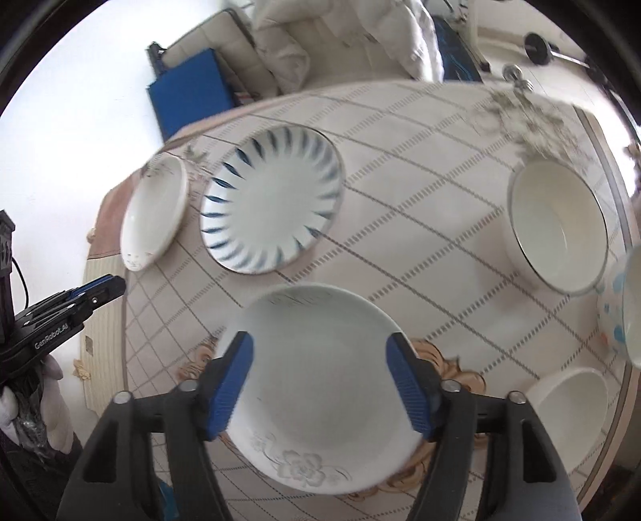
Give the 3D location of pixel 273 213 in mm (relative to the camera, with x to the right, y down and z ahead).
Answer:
(-51, -68, 274)

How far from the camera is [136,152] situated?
2.145ft

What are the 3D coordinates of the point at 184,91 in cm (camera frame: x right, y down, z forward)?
(-50.5, -68.0, 64.4)

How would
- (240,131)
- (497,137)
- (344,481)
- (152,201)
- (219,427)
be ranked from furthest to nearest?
(152,201) → (240,131) → (497,137) → (344,481) → (219,427)

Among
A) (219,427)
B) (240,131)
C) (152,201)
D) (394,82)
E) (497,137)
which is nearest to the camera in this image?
(219,427)

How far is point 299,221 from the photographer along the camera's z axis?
0.851 feet

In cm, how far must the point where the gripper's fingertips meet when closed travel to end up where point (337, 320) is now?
6.4

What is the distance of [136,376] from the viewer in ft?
1.093

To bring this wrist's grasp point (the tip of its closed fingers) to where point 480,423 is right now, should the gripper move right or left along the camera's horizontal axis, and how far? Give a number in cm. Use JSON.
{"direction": "right", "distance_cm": 5.3}

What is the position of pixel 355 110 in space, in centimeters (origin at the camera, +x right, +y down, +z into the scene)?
(4.6, -20.5, 26.2)

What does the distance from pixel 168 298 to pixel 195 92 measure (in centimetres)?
81.3

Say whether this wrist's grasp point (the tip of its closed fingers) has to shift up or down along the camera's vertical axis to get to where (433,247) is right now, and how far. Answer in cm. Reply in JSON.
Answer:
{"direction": "up", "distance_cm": 5.9}

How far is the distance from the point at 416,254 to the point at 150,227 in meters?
0.436

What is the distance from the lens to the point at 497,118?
0.639 feet

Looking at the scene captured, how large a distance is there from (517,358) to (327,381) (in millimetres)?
177

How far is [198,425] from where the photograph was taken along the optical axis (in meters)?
0.060

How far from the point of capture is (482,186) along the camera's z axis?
0.643 feet

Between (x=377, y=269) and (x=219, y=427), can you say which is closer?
(x=219, y=427)

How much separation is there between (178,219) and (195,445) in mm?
348

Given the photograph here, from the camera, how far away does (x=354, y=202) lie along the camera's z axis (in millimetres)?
241

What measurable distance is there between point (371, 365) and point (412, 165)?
0.644 ft

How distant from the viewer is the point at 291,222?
0.263m

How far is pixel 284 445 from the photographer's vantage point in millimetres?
196

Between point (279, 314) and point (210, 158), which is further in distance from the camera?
point (210, 158)

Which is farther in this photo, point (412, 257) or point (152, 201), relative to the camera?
point (152, 201)

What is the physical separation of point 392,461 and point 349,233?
208mm

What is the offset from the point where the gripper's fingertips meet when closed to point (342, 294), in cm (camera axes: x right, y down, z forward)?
(1.6, -2.0, 5.3)
